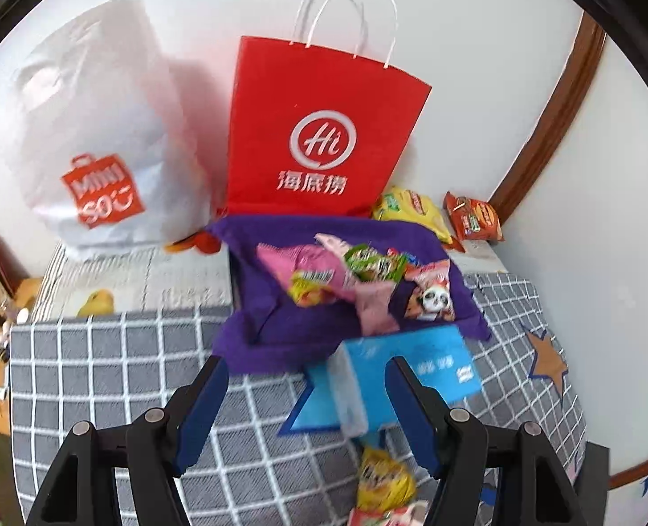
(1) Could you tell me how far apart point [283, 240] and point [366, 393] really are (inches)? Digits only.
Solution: 9.6
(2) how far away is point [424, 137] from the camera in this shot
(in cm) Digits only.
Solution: 47.3
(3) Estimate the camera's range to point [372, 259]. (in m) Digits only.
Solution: 0.336
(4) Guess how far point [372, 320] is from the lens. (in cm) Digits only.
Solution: 30.9
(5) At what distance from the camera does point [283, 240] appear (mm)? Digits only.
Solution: 387
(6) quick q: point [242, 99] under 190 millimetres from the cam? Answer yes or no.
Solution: No.
